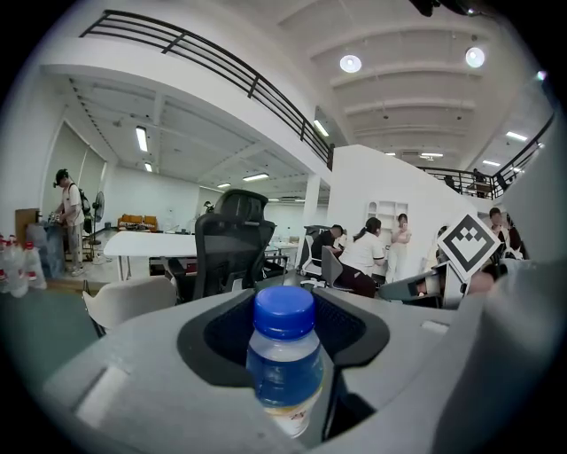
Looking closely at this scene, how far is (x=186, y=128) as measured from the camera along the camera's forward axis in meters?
1.970

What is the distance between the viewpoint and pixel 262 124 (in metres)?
1.870

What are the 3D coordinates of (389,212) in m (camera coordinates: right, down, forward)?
(2.577, -0.305, 2.744)

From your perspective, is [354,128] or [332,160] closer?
[332,160]

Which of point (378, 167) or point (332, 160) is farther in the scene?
point (332, 160)

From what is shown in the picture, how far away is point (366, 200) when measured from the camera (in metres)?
3.138

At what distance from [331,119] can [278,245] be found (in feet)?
14.665

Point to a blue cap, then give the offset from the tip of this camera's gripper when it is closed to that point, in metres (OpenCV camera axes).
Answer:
(284,313), offset (-0.007, 0.007, -0.029)

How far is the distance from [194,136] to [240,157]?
1171 mm

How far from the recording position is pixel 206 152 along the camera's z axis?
3125 mm

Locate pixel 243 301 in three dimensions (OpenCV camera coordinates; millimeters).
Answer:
(-28, 54, 86)

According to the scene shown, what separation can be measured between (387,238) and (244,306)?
3.632 m

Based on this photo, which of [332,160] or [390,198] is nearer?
[390,198]

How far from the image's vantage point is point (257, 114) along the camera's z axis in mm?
1755

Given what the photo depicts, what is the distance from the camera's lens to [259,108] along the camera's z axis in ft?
5.720

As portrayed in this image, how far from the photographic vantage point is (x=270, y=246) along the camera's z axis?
105.58 inches

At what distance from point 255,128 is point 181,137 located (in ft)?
6.845

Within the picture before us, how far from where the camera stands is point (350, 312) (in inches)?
2.57
